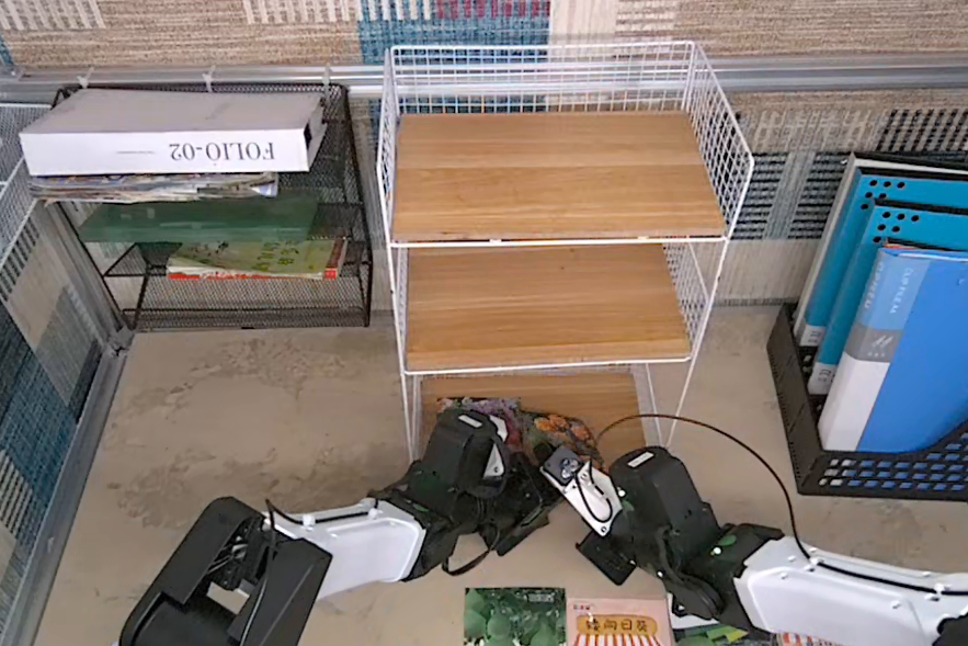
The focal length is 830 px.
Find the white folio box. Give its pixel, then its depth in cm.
(94, 129), 80.8 cm
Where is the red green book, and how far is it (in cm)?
(295, 258), 102.8 cm
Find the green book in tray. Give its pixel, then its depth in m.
(287, 218), 1.033 m
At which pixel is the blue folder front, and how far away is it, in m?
(940, 341), 0.889 m
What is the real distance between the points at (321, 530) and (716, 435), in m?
0.384
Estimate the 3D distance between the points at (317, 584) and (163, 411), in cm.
68.5
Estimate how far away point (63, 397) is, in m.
1.144
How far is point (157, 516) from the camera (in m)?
1.022
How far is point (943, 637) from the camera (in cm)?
48.0
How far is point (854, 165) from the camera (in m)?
0.959
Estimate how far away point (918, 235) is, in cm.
89.9
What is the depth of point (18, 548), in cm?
101.9
